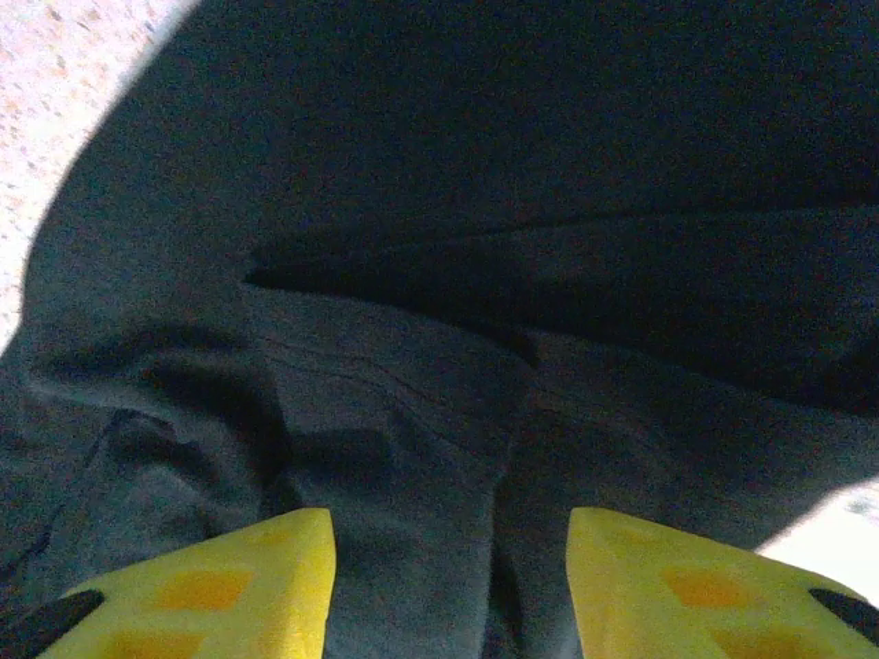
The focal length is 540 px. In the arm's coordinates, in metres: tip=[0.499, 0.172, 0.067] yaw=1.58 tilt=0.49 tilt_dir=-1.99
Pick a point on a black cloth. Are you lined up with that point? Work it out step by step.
Black cloth: pixel (447, 273)
Spot straight below the gripper: (533, 428)
Gap right in the picture ≈ -0.024 m
Gap up in the picture ≈ 0.038 m
Picture right, in the arm's axes = (cos(yaw), sin(yaw)) = (cos(1.58), sin(1.58)) = (-0.009, 1.000)
Picture up, in the arm's axes = (-sin(yaw), cos(yaw)) = (-1.000, -0.009)
Move = gap right × picture right + gap up × picture up = -0.024 × (-0.009, 1.000) + 0.038 × (-1.000, -0.009) = (-0.038, -0.024) m
Goal = tip + move = (0.499, 0.172) + (-0.038, -0.024) = (0.461, 0.148) m
Length of the move = √((-0.038)² + (-0.024)²) = 0.045 m
Lined up (within 0.02 m)? 0.045 ≥ 0.02, so no
